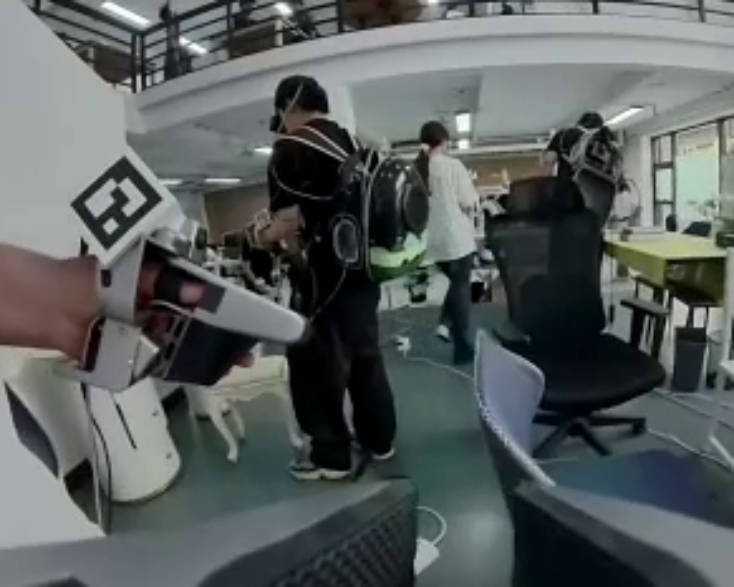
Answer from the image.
<question>How much farther than the spot at (475, 512) is the spot at (172, 66) from the camera? Roughly is fine.</question>
<answer>3.1 m</answer>
<question>Distance from camera to the spot at (409, 361): does it exceed 1.3 m? Yes or no?</question>
<answer>Yes</answer>
<question>Can you tell how far the spot at (707, 56) is from the camera? Roughly is fine.</question>
<answer>2.5 m</answer>
